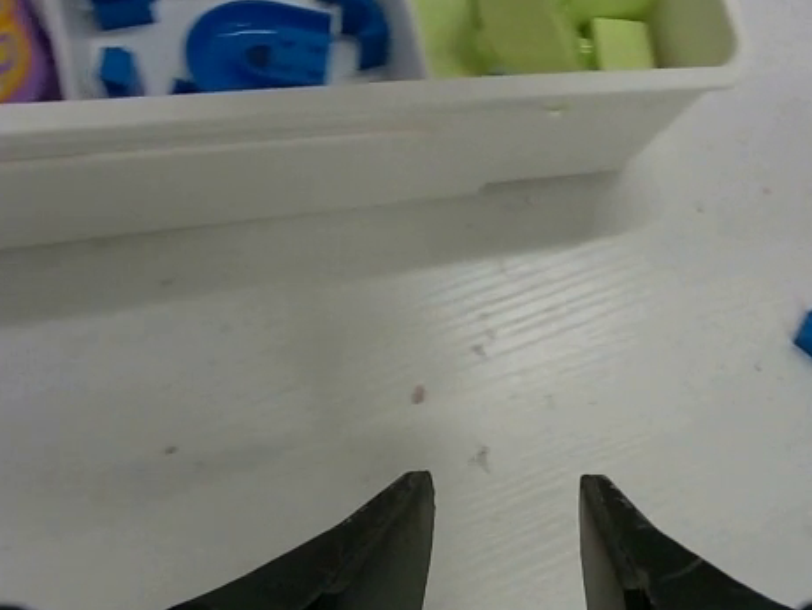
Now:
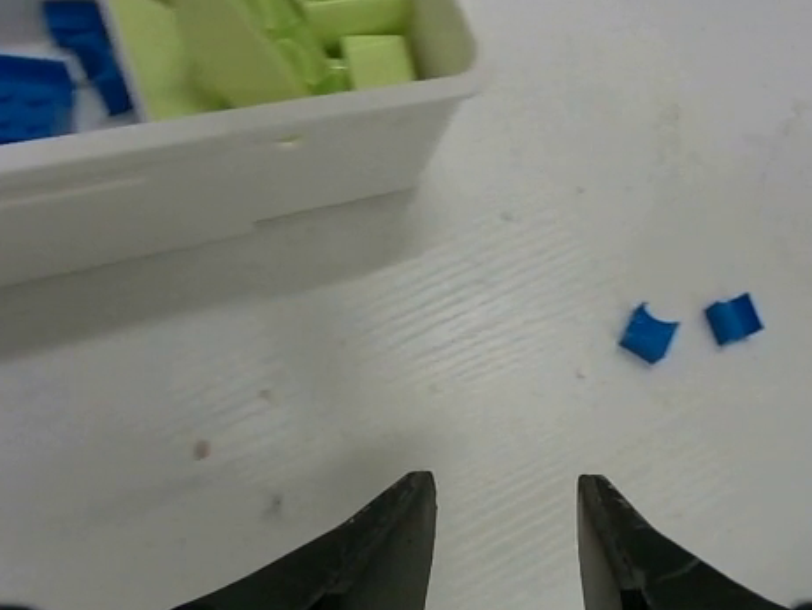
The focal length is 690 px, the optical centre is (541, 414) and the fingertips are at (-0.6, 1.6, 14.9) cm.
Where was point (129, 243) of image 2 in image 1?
[375, 191]
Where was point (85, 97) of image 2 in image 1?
[340, 49]
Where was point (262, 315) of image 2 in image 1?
[475, 274]
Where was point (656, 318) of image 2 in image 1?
out of view
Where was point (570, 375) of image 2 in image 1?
[749, 367]
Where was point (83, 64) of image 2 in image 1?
[343, 18]
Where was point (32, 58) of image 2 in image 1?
[307, 9]
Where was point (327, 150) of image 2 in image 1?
[582, 124]
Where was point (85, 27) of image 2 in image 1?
out of view
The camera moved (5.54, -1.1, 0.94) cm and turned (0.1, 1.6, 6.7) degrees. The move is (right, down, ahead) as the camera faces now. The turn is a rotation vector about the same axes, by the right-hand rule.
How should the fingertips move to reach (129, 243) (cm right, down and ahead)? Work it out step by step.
Same point in image 1: (375, 191)
Lens distortion: small
Corrected for the turn = (375, 191) rotated by (-0.1, -1.6, -6.7) degrees = (330, 213)
Disparity in x = 330 - 129 = 201 px
Pixels from centre = 330 - 541 = -211 px
Depth = (focal length · move right - pixels from centre · move ahead) / disparity = (690 · 5.54 - (-211) · 0.94) / 201 = (3822.6 - (-198.34)) / 201 = 4020.94 / 201 = 20.0 cm
Right of the camera ≈ -12.1 cm
Down from the camera ≈ -5.0 cm
From the fingertips = (right, down, depth) - fingertips = (-12.1, -5.0, 20.0) - (-0.6, 1.6, 14.9) = (-11.5, -6.6, 5.1) cm
Is that point where the fingertips would close? no
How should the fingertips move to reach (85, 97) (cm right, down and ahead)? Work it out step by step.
Same point in image 1: (340, 49)
Lens distortion: small
Corrected for the turn = (340, 49) rotated by (-0.1, -1.6, -6.7) degrees = (277, 74)
Disparity in x = 277 - 85 = 192 px
Pixels from centre = 277 - 541 = -264 px
Depth = (focal length · move right - pixels from centre · move ahead) / disparity = (690 · 5.54 - (-264) · 0.94) / 192 = (3822.6 - (-248.16)) / 192 = 4070.76 / 192 = 21.2 cm
Right of the camera ≈ -14.2 cm
Down from the camera ≈ -9.9 cm
From the fingertips = (right, down, depth) - fingertips = (-14.2, -9.9, 21.2) - (-0.6, 1.6, 14.9) = (-13.6, -11.5, 6.3) cm
Is that point where the fingertips would close? no
